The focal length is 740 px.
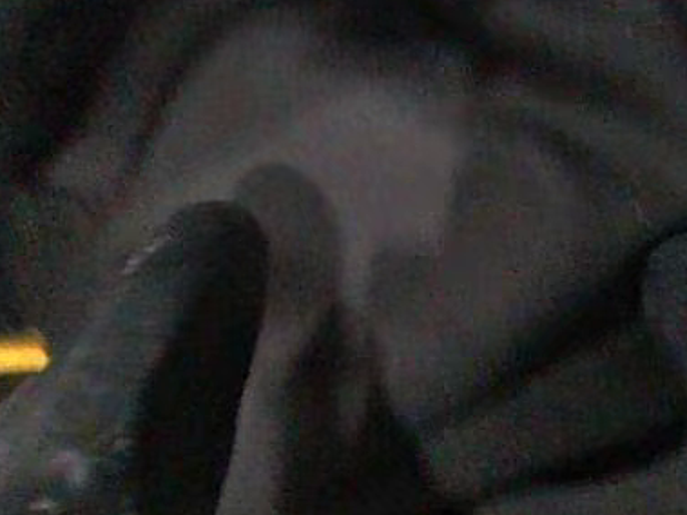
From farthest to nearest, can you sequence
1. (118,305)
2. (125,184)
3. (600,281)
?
(125,184) > (600,281) > (118,305)

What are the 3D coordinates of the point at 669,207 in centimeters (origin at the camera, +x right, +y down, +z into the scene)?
(5.0, -0.8, 10.8)

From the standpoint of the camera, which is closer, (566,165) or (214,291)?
(214,291)

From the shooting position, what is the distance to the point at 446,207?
11.3cm

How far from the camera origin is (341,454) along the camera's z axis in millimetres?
111

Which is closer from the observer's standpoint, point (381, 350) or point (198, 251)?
point (198, 251)

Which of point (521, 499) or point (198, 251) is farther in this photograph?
point (521, 499)

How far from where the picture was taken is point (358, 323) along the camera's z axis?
0.115 meters

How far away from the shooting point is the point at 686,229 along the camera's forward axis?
0.108 meters

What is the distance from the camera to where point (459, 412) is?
0.109 m

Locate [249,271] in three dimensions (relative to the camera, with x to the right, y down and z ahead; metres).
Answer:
(-0.011, 0.002, 0.092)

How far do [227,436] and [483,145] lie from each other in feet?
0.189

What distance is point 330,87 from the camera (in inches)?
4.66

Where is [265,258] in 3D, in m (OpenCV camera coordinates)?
(-0.010, 0.000, 0.099)

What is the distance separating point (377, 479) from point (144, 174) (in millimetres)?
65

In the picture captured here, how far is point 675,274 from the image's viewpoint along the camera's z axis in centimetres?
9.1

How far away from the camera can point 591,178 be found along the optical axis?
110 millimetres

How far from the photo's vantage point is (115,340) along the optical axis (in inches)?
2.72

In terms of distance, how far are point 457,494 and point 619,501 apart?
0.92 inches

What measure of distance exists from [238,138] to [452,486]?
0.065m

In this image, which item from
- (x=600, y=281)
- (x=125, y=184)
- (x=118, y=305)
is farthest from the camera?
(x=125, y=184)

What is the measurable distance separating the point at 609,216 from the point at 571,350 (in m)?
0.021
